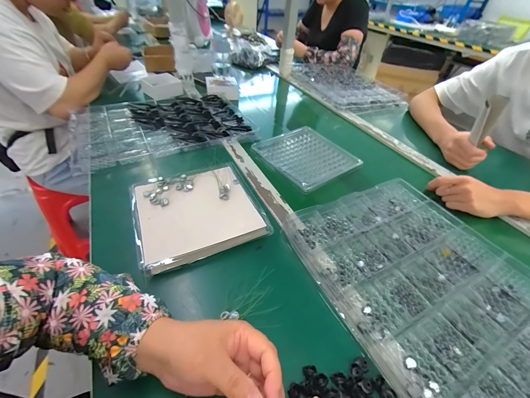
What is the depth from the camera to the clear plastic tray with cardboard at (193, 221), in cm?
44.0
